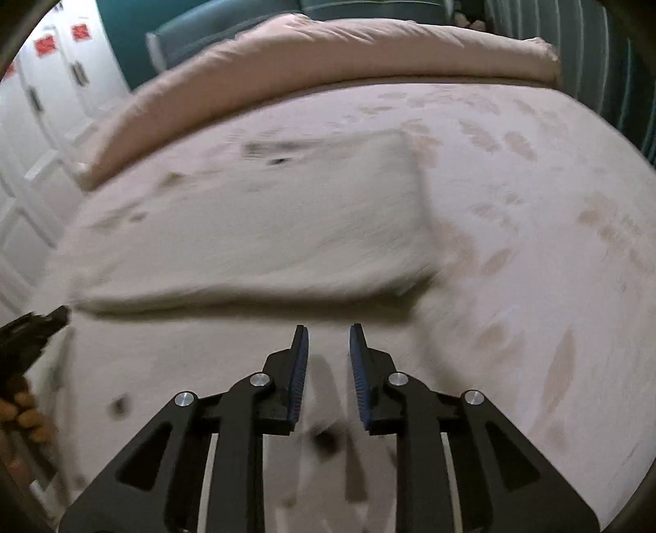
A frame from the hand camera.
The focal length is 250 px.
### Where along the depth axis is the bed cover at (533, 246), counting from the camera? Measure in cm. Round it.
I'd estimate 15 cm.

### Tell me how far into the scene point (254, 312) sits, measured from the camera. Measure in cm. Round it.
16 cm or so.

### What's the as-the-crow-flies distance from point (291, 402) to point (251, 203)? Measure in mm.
Straight line: 208 mm.

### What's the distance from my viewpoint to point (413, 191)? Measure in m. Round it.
It's 0.18 m away.

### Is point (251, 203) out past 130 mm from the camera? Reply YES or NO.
YES

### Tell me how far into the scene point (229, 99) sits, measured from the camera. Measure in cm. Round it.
The depth is 48 cm.

